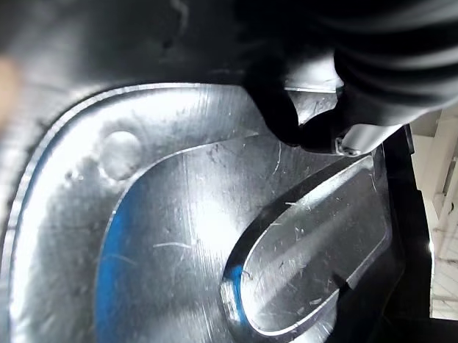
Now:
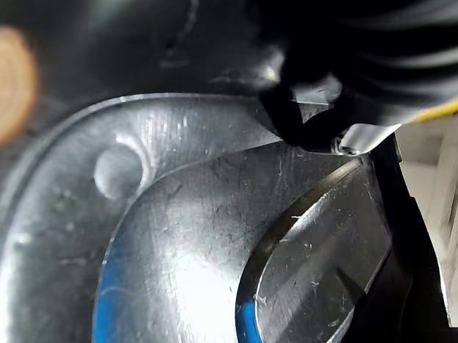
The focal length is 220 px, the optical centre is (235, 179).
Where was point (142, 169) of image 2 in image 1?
moved
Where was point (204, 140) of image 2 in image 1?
moved
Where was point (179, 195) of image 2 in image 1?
moved
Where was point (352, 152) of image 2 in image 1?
on the gripper
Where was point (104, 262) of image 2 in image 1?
moved
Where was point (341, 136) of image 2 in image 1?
on the gripper
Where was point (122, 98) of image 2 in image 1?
moved
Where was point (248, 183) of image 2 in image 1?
moved
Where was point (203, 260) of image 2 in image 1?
moved
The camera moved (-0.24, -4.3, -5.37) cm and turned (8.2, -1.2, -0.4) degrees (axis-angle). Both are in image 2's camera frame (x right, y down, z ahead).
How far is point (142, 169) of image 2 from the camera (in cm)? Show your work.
Same point in image 1: it moved, so can't triangulate
Depth by eye ≈ 5.3 cm
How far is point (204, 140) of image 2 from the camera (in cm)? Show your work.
Same point in image 1: it moved, so can't triangulate
Depth by eye ≈ 6.7 cm
